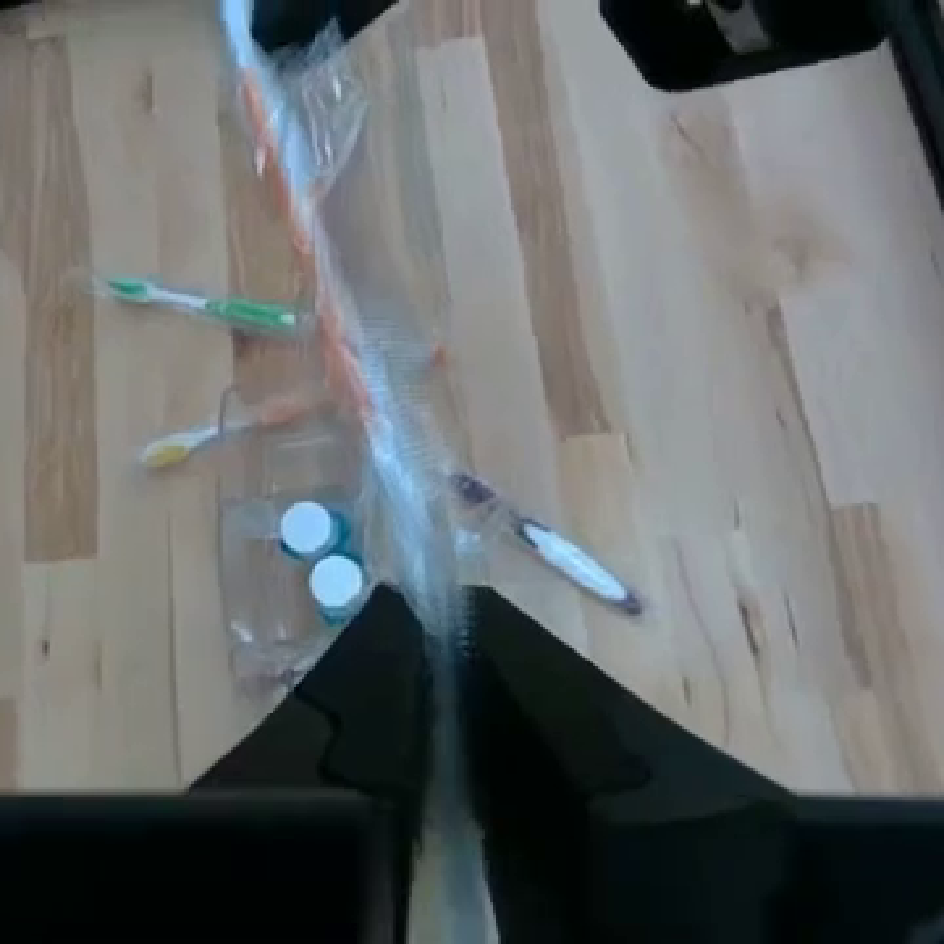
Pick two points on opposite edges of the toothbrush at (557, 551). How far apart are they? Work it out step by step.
True span ≈ 12.0 cm
Edges: (451, 477), (640, 609)
Span in the image = √((640 − 451)² + (609 − 477)²) = 231 px
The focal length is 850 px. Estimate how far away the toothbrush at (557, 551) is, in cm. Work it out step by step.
Distance = focal length × true span / span in the image = 850 × 12.0 / 231 = 44.2 cm
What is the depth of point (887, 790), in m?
0.40
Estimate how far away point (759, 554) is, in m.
0.43
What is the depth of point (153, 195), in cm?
54.7
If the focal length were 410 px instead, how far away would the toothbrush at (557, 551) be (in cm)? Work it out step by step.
Distance = focal length × true span / span in the image = 410 × 12.0 / 231 = 21.3 cm
